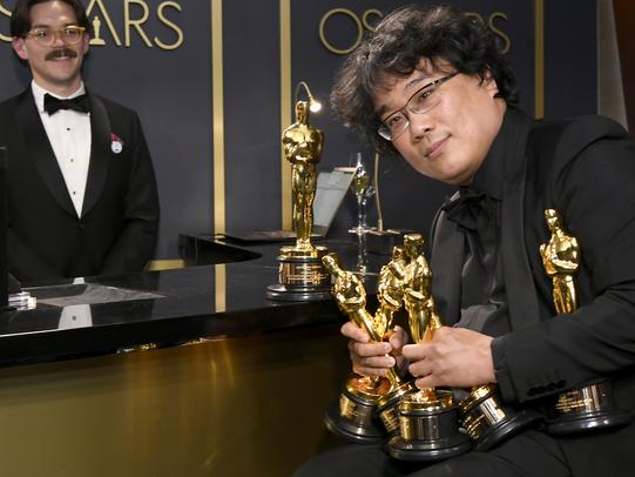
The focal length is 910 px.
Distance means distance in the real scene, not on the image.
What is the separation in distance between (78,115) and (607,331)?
290 centimetres

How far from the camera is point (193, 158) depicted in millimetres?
4465

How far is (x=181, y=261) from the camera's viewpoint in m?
4.42

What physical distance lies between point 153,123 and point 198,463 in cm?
256

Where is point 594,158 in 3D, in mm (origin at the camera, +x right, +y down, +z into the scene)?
(519, -151, 1711)

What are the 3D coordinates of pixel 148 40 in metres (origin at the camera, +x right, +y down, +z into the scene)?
(-0.80, -0.94, 4.28)

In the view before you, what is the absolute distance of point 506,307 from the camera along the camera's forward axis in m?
1.81

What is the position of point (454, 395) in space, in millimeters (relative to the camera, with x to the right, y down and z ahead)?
(272, 310, 1805)

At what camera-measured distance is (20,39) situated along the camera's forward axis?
3.89 m

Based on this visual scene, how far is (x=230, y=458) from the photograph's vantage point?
213cm

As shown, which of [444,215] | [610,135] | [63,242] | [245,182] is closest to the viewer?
[610,135]

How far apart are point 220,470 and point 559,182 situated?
102 cm

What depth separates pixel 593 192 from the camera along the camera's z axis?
1676 millimetres

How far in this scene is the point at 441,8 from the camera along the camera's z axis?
1.98 metres

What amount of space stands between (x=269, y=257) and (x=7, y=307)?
1250mm

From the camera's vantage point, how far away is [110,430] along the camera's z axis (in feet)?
6.41

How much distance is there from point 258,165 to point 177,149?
426mm

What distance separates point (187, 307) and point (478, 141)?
73cm

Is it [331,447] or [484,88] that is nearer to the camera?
[484,88]

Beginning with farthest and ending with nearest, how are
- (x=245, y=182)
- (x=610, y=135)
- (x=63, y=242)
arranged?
1. (x=245, y=182)
2. (x=63, y=242)
3. (x=610, y=135)

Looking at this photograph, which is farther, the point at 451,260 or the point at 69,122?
the point at 69,122

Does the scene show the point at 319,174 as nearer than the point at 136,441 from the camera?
No

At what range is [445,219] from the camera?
2066mm
